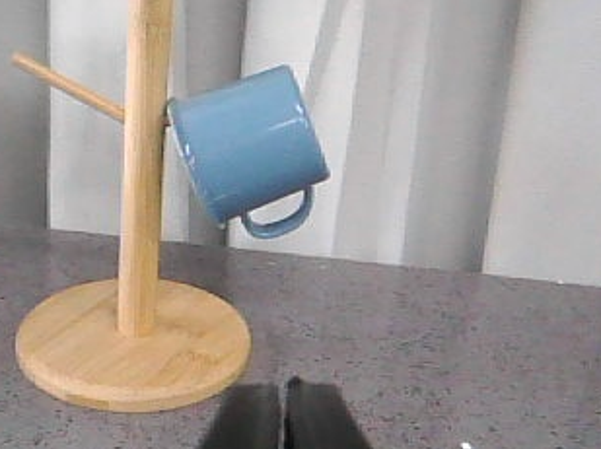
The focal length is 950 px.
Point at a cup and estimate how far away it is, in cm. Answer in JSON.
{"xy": [247, 138], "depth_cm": 47.8}
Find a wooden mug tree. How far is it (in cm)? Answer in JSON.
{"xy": [135, 343], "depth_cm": 53.4}
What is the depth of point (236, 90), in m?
0.491
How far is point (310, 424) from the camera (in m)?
0.100
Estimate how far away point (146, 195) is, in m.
0.509
